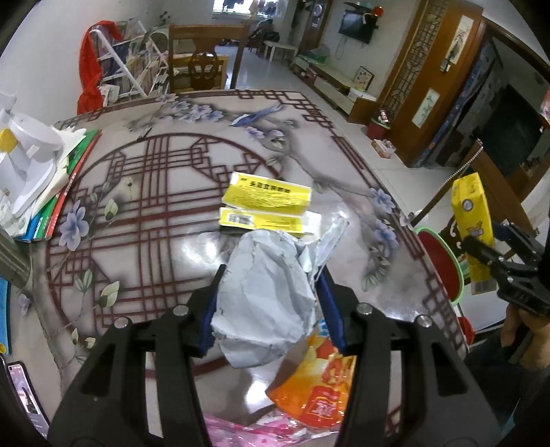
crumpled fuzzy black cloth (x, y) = Not in view.
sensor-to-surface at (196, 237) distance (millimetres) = 270
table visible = Yes.
